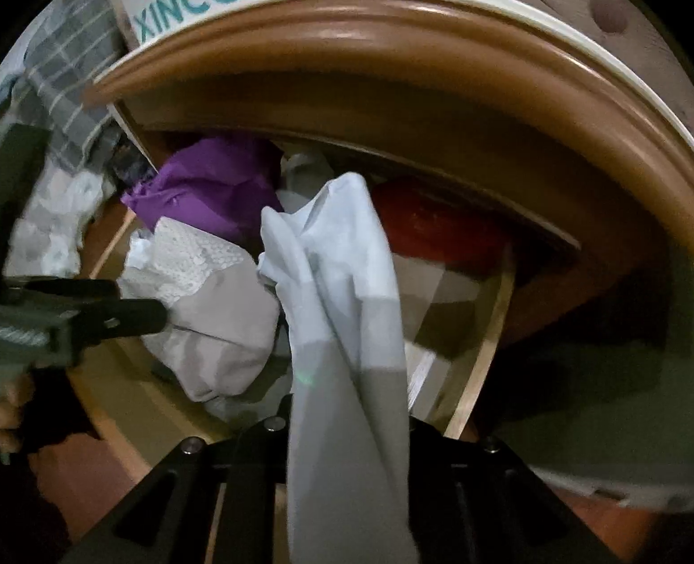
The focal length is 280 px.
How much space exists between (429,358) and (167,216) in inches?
9.17

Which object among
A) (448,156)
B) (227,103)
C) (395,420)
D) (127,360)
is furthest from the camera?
(127,360)

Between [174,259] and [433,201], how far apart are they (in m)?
0.197

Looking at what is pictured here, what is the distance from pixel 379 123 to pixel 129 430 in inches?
8.54

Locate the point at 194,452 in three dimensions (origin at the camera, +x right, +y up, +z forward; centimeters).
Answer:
(-4.4, -4.8, 5.9)

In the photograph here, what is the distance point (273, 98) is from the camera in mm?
118

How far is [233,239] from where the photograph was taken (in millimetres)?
191

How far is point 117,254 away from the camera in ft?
0.709

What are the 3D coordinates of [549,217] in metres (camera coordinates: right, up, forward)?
(0.096, 0.032, 0.102)

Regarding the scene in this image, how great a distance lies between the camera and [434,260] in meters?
0.240

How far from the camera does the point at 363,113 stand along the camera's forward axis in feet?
0.353

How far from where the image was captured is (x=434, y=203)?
0.213 m

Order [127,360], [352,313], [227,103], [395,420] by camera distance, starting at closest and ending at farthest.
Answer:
[395,420] → [352,313] → [227,103] → [127,360]

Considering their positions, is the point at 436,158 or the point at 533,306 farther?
the point at 533,306

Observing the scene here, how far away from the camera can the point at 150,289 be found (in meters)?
0.130

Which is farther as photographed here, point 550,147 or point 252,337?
point 252,337

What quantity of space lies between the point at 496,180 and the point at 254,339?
149mm

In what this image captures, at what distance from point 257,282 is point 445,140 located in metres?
0.125

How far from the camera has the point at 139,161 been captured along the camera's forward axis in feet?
2.256

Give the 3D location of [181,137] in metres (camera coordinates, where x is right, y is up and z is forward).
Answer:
(-0.190, 0.172, 0.246)

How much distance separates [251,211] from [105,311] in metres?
0.126

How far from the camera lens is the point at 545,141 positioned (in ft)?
0.238

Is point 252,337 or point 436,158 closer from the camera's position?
point 436,158
